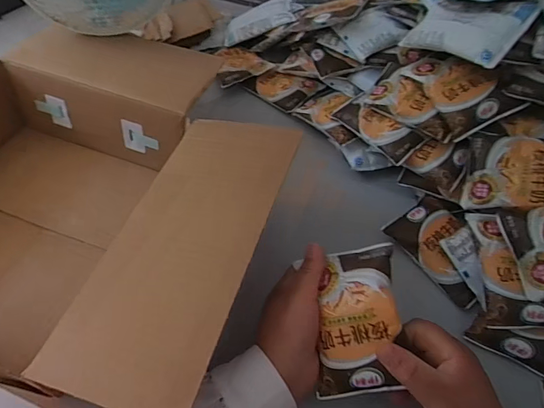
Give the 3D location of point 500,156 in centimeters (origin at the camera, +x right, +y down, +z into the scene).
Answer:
(26.9, -5.6, 47.4)

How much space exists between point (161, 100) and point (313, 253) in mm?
272

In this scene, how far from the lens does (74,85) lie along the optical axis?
50.7 centimetres

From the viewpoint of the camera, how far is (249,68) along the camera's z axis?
0.683 metres

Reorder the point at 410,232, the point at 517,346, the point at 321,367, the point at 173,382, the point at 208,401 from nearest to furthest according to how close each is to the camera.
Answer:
the point at 173,382 < the point at 208,401 < the point at 321,367 < the point at 517,346 < the point at 410,232

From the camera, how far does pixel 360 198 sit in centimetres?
54.5

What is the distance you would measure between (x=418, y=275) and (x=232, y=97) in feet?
1.364

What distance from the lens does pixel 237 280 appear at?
0.323 m

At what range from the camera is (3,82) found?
52.5cm

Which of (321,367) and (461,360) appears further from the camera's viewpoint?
(321,367)

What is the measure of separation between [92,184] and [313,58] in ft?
1.278

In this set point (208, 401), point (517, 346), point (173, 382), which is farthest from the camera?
point (517, 346)

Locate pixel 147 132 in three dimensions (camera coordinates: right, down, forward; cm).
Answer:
(-15.8, -9.1, 51.3)

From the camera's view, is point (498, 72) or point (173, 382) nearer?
point (173, 382)

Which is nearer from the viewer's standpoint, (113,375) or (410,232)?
(113,375)

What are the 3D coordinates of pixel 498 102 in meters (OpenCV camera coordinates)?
(0.271, -0.121, 0.482)

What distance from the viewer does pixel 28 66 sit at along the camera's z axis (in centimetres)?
51.4

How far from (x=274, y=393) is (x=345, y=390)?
0.071 m

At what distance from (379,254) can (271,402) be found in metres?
0.155

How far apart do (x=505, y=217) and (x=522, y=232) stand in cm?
2.4

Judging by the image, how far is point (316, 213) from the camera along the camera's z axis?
2.006 ft

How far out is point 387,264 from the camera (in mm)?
354

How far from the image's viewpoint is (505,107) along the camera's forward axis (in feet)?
1.603
